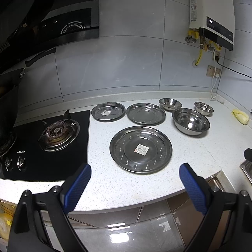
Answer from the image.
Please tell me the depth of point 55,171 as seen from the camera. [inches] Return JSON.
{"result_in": 12.3}

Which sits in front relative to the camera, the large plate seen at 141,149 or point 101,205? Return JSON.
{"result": "point 101,205"}

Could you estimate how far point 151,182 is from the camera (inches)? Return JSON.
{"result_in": 11.5}

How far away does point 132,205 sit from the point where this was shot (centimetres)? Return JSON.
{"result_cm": 24.5}

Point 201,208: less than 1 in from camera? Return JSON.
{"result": false}

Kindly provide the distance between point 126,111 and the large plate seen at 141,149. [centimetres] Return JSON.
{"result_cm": 23.3}

